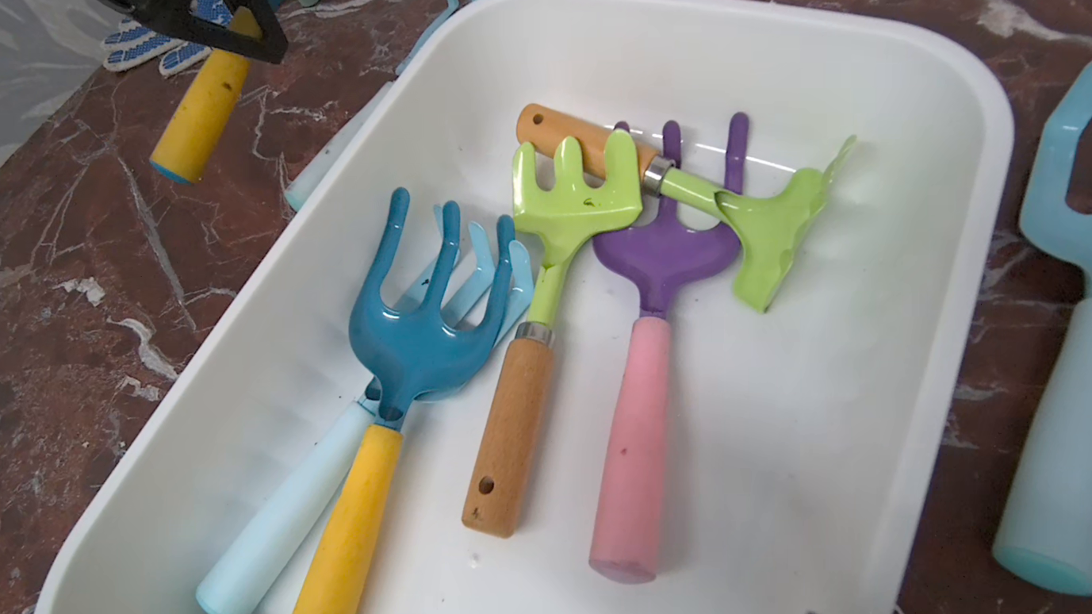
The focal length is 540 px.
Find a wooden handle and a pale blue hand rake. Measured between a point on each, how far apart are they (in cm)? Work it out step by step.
Wooden handle: pixel (507, 452), depth ≈ 22.4 cm
Pale blue hand rake: pixel (1056, 522), depth ≈ 17.2 cm
Offset in the image plane ≈ 18.0 cm
Depth offset = 22.4 - 17.2 = 5.2 cm
Distance = √(offset in the image plane² + depth offset²) = √(18.0² + 5.2²) = 18.7 cm
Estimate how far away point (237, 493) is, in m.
0.254
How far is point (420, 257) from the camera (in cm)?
29.4
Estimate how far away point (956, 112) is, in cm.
19.8
